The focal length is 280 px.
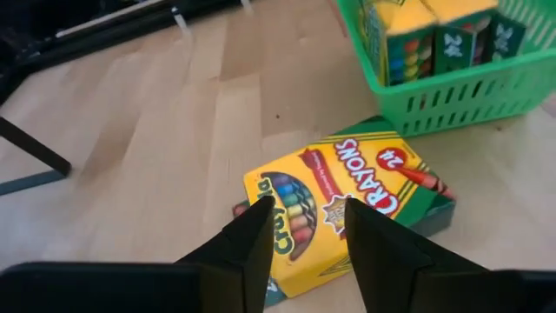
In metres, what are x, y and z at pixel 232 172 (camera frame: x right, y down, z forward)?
(-0.036, 0.010, 0.213)

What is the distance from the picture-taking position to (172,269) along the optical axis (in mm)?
36

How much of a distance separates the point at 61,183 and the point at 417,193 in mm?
300

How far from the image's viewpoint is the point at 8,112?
401 millimetres

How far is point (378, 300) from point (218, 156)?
17.6 centimetres

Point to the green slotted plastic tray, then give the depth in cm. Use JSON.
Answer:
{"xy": [452, 99], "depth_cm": 16.8}

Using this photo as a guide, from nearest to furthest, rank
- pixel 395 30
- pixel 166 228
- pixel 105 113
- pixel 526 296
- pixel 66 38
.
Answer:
1. pixel 526 296
2. pixel 395 30
3. pixel 166 228
4. pixel 105 113
5. pixel 66 38

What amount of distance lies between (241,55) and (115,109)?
0.519 feet

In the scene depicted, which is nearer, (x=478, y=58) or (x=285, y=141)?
(x=478, y=58)

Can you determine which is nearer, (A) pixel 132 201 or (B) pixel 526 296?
(B) pixel 526 296

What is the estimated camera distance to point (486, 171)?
162mm

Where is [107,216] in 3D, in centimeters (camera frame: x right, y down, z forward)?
(-13.5, 4.5, 21.8)

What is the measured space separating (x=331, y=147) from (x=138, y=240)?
0.484ft

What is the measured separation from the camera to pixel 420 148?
0.605 feet

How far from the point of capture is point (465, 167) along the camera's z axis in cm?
16.7

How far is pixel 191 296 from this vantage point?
0.037 m

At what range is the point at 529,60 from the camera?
5.85 inches

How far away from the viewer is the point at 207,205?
0.200 meters
